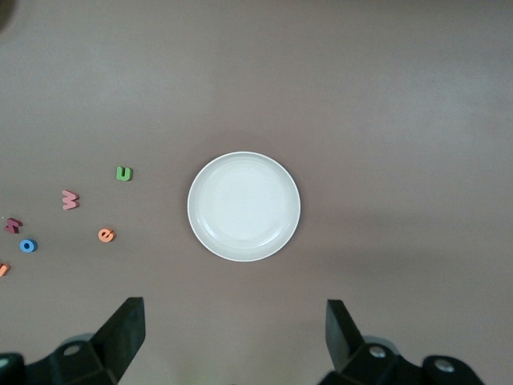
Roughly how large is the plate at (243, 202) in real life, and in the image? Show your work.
Actual size ≈ 19.8 cm
Opposite edges: (187, 206), (300, 206)
Size in the image = 300 - 187 = 113 px
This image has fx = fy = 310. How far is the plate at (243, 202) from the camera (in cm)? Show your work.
Distance = focal length · actual size / size in the image = 310 · 19.8 / 113 = 54.3 cm
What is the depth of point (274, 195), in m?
0.56
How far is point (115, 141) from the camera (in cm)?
54.8
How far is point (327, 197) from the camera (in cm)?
56.9
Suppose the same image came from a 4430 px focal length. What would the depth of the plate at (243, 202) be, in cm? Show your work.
Distance = focal length · actual size / size in the image = 4430 · 19.8 / 113 = 776.2 cm
